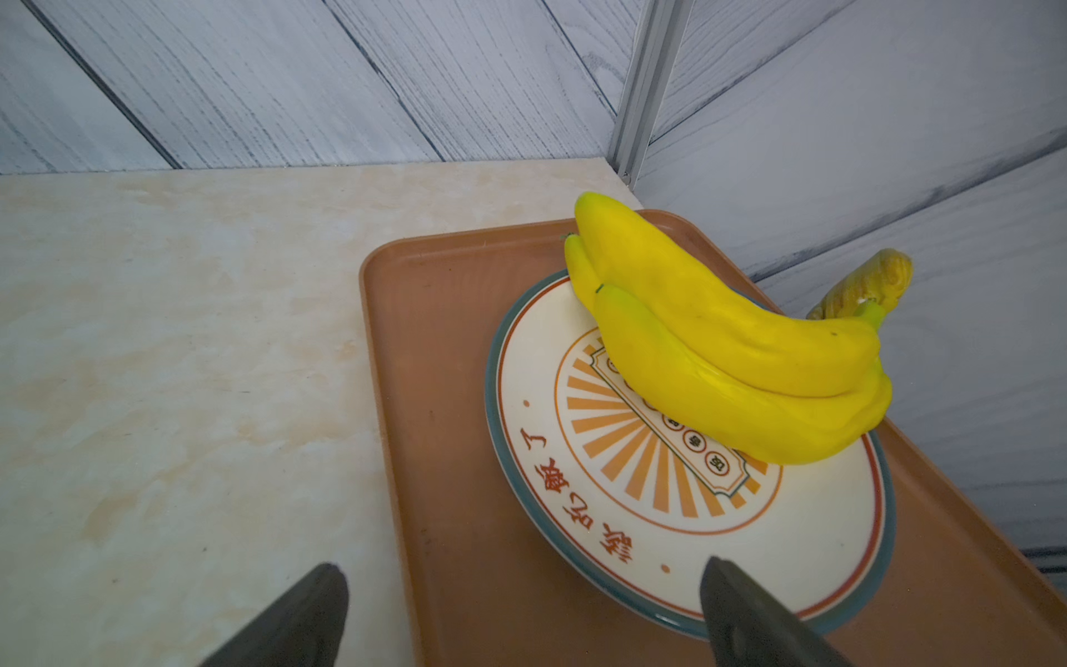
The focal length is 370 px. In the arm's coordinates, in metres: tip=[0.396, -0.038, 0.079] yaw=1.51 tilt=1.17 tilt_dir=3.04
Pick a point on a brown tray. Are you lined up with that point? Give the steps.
Brown tray: pixel (502, 605)
Where the gripper would land, going straight down: (512, 603)
Error right in the picture ≈ -0.004 m
Error up in the picture ≈ 0.000 m
Picture right, in the arm's axes = (cos(yaw), sin(yaw)) = (cos(1.51), sin(1.51)) = (0.061, 0.998)
Picture up, in the arm's axes = (-sin(yaw), cos(yaw)) = (-0.998, 0.061)
Move = error right * picture right + error up * picture up = -0.004 * (0.061, 0.998) + 0.000 * (-0.998, 0.061) = (0.000, -0.004) m
Goal = tip + move = (0.396, -0.038) + (0.000, -0.004) = (0.396, -0.042) m
Length of the move = sqrt(0.000^2 + (-0.004)^2) = 0.004 m
Lined up (within 0.02 m)? 0.004 < 0.02, so yes
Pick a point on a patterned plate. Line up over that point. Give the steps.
Patterned plate: pixel (639, 496)
Where the gripper would land, going straight down: (512, 603)
Error right in the picture ≈ 0.054 m
Error up in the picture ≈ 0.038 m
Picture right, in the arm's axes = (cos(yaw), sin(yaw)) = (cos(1.51), sin(1.51)) = (0.061, 0.998)
Picture up, in the arm's axes = (-sin(yaw), cos(yaw)) = (-0.998, 0.061)
Move = error right * picture right + error up * picture up = 0.054 * (0.061, 0.998) + 0.038 * (-0.998, 0.061) = (-0.035, 0.056) m
Goal = tip + move = (0.396, -0.038) + (-0.035, 0.056) = (0.361, 0.018) m
Length of the move = sqrt((-0.035)^2 + 0.056^2) = 0.066 m
Lined up already (within 0.02 m)? 0.066 >= 0.02, so no
